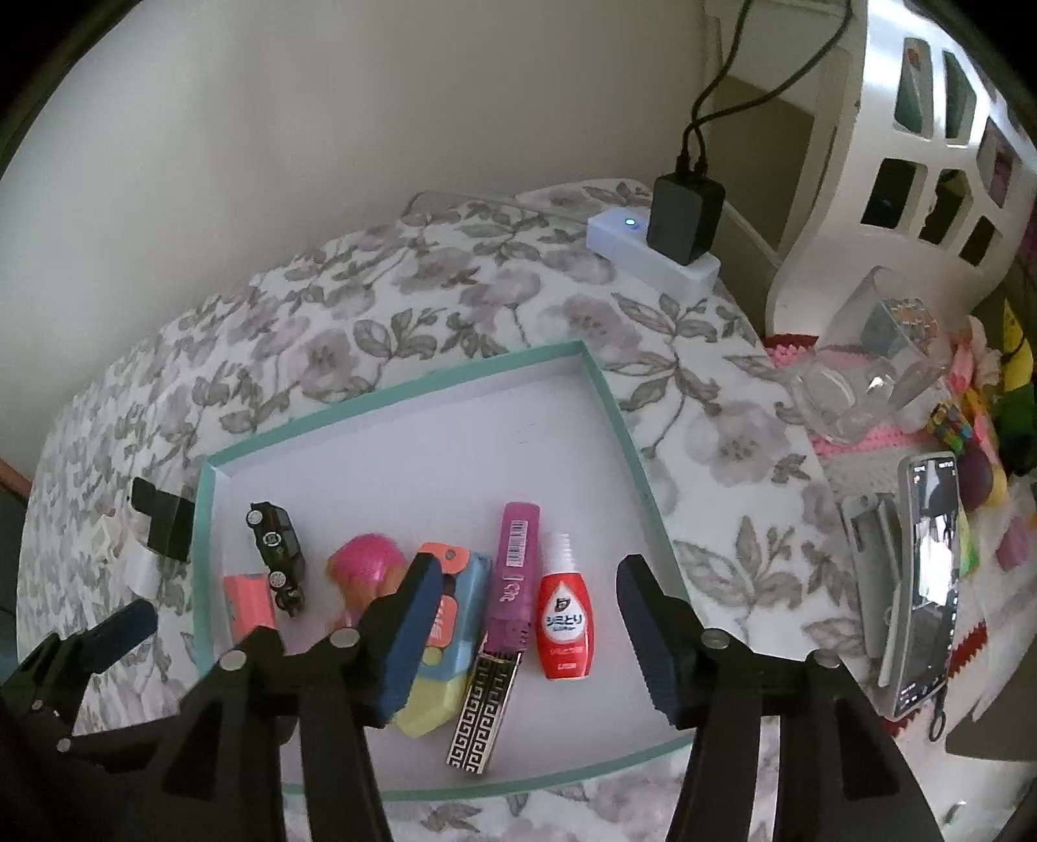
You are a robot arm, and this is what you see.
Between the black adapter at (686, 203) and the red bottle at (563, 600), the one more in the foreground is the red bottle.
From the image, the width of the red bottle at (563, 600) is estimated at 0.026m.
